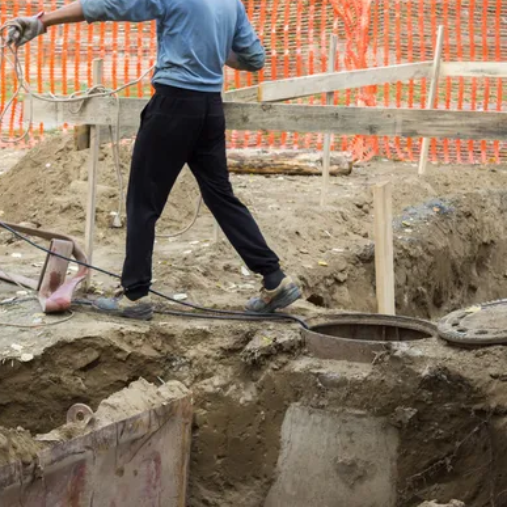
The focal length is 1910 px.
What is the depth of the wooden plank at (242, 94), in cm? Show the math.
Opposite edges: (222, 94), (257, 93)
Actual size ≈ 26.2 cm
Size in the image = √((257 − 222)² + (94 − 93)²) = 35 px
Depth = focal length × actual size / size in the image = 1910 × 26.2 / 35 = 1429.8 cm
